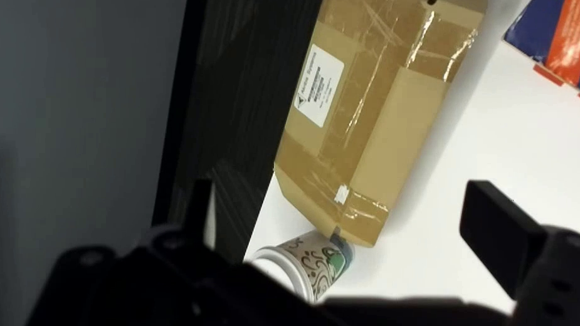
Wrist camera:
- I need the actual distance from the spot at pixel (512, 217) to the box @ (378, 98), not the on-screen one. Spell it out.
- Two hundred ninety-five millimetres
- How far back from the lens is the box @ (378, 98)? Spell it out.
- Four hundred twenty-one millimetres
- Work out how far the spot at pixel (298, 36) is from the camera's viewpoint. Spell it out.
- One thousand four hundred twenty-seven millimetres
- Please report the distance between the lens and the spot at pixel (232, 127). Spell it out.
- One thousand seven hundred thirty millimetres
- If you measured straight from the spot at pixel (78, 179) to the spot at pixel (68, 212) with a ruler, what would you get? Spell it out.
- One hundred fifty-one millimetres
